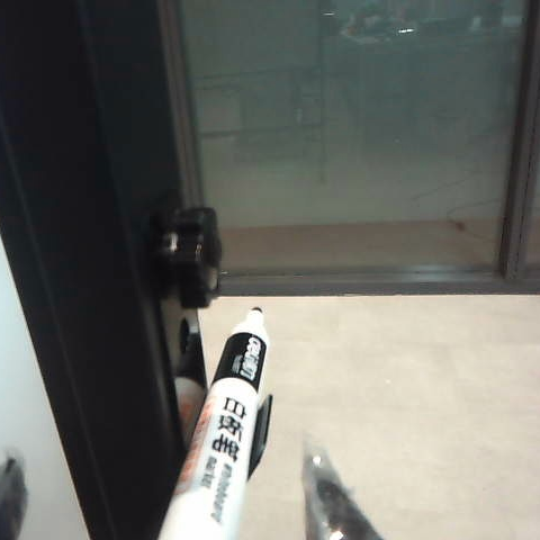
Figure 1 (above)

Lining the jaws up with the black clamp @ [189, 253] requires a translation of 0.4 cm to the right and 2.9 cm up.
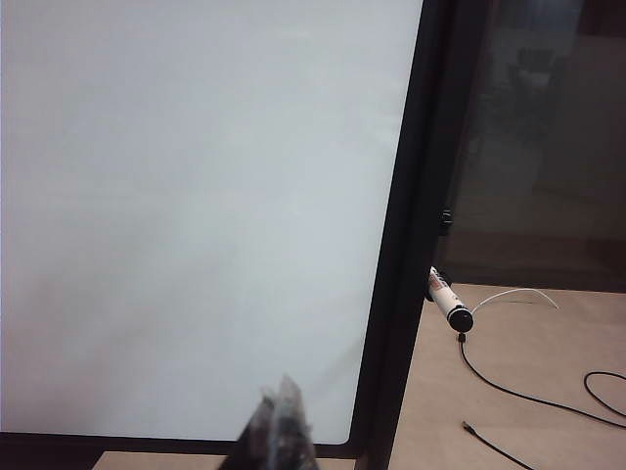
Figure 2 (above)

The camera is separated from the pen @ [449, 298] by 30.0 cm.
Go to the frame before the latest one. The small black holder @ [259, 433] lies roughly 4.1 cm from the fingertips.
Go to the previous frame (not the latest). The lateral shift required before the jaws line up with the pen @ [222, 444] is 1.1 cm to the right.
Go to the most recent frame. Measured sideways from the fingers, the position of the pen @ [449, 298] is 9.4 cm to the right.
